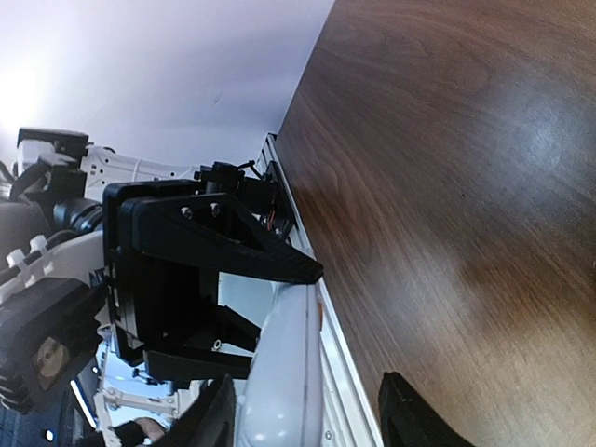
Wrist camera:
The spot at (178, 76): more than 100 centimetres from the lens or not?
no
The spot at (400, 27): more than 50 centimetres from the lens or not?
no
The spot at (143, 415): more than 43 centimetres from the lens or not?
yes
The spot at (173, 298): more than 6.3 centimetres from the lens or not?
yes
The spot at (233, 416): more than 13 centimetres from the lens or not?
no
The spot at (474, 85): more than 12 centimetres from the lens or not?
yes
